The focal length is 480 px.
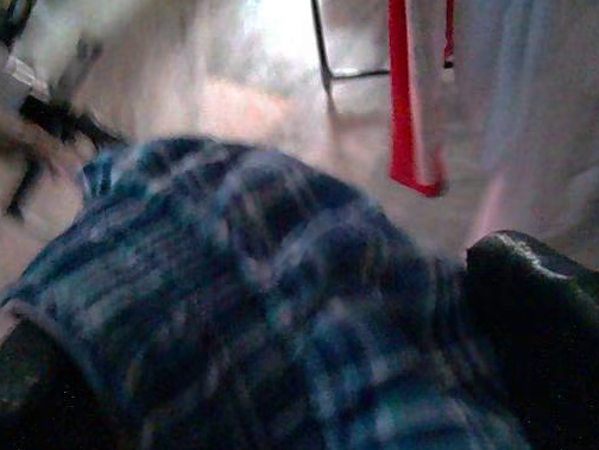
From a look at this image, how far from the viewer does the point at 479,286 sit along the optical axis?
0.298 feet

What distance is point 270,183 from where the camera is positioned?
92 mm

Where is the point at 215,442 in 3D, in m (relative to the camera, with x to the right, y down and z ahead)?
(-0.012, 0.031, 0.068)

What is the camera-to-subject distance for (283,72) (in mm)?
1278

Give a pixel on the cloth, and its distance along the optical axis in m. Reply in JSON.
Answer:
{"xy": [258, 333], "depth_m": 0.074}

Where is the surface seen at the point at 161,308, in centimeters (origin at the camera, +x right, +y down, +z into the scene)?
(-2.0, 1.2, 6.9)

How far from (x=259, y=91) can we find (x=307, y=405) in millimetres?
1254

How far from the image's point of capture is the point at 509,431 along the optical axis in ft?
0.244

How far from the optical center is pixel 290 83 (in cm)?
124.2

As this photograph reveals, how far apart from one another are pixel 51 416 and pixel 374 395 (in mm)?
43

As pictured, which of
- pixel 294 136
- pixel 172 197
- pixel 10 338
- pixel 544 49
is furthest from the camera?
pixel 294 136

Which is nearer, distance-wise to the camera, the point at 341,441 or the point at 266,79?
the point at 341,441

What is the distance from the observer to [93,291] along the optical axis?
0.067 m

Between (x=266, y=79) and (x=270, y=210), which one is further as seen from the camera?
(x=266, y=79)

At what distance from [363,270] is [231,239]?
0.075 feet

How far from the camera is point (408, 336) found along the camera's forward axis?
0.077 m

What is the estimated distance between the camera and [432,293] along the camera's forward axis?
0.282ft
